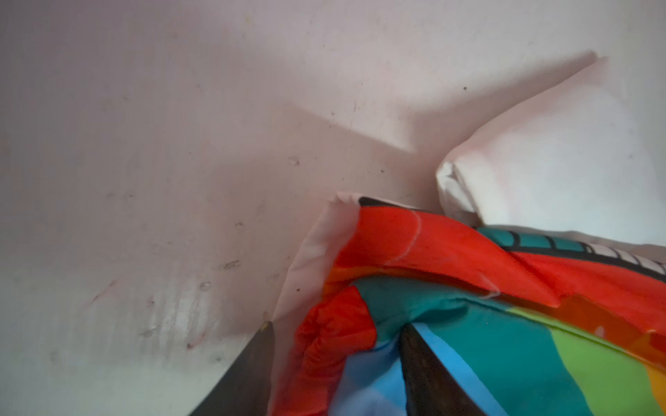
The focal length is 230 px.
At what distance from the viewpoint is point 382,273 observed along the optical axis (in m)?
0.088

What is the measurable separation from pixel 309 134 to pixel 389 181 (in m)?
0.042

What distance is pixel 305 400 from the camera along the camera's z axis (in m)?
0.082

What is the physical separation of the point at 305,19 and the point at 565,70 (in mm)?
150

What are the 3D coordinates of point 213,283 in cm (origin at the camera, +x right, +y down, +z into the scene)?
(-4.8, 3.0, 9.4)

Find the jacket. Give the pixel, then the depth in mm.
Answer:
[450,252], 82 mm

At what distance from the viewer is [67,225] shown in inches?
3.06

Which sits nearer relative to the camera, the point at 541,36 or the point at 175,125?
the point at 175,125

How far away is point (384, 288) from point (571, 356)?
10.0 centimetres

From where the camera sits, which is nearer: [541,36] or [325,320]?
[325,320]

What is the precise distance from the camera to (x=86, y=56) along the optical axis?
74 mm

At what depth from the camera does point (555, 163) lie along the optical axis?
0.331 feet

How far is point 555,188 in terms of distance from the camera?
100 millimetres

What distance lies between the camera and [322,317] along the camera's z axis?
8.1cm

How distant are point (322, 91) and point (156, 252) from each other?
0.086m

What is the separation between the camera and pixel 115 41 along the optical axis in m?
0.075

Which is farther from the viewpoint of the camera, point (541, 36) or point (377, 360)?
point (541, 36)

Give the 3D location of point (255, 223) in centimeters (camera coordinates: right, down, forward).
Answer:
(-3.2, 0.7, 9.5)
